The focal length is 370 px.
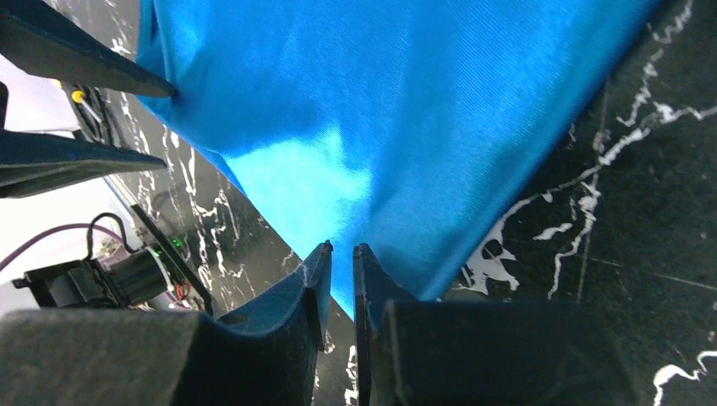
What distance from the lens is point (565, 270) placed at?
0.368 ft

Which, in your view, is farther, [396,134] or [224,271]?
[224,271]

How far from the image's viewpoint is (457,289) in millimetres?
147

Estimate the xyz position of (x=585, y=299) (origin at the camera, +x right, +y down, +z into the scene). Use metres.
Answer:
(0.069, 0.029, 0.112)

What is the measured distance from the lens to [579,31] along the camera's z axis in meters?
0.085

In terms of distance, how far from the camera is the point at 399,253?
15.5 cm

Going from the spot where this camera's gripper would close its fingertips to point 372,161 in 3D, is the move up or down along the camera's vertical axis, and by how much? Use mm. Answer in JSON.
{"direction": "up", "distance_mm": 35}

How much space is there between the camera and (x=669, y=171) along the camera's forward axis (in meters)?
0.085

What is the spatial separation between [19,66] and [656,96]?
263mm

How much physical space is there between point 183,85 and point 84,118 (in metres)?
0.387

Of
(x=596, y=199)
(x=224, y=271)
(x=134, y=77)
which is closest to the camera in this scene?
(x=596, y=199)

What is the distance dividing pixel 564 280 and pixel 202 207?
286 millimetres

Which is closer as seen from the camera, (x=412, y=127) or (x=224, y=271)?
(x=412, y=127)

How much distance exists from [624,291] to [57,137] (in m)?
0.227

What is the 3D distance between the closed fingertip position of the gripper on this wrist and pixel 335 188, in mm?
32

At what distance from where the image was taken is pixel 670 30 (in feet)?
0.249

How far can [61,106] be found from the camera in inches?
21.30

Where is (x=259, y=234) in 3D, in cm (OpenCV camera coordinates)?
(-6.9, 1.9, 25.6)

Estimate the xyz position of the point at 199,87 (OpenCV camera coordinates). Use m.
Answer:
(-0.092, -0.069, 0.210)

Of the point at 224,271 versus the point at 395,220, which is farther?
the point at 224,271

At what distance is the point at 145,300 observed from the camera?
1.494ft

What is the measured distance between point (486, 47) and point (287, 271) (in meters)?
0.192

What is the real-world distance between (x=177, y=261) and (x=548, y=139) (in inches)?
17.79

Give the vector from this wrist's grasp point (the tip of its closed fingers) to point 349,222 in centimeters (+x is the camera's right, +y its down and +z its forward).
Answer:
(0.3, -1.0, 2.1)

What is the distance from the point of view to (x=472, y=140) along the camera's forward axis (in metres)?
0.115

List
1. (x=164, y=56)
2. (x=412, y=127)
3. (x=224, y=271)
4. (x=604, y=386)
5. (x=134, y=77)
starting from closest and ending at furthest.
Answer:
(x=604, y=386), (x=412, y=127), (x=134, y=77), (x=164, y=56), (x=224, y=271)

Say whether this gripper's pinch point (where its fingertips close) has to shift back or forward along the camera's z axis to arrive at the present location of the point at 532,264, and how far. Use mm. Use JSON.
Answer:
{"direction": "back", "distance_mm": 30}
